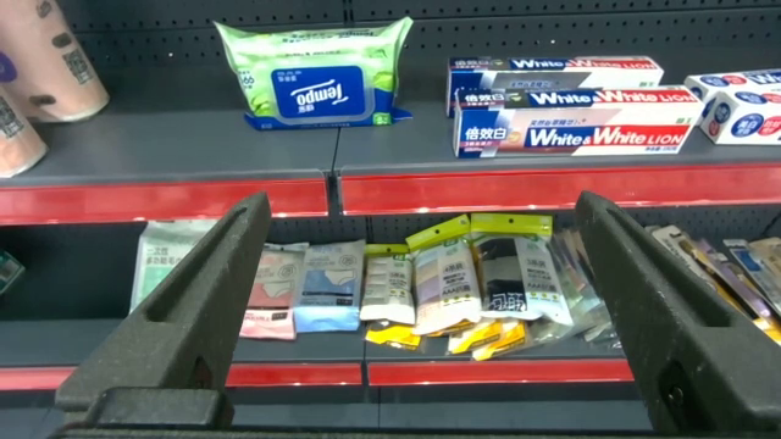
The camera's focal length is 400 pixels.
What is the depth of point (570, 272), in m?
0.731
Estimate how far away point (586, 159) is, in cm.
39.1
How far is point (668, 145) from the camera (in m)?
0.389
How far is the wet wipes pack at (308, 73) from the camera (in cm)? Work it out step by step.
Actual size ≈ 16.4 cm
Endpoints: (237, 76), (397, 71)
Apparent size = √((397 - 237)² + (76 - 71)²) = 160 px
Distance from the camera = focal length · actual size / apparent size = 400 · 16.4 / 160 = 41.0 cm
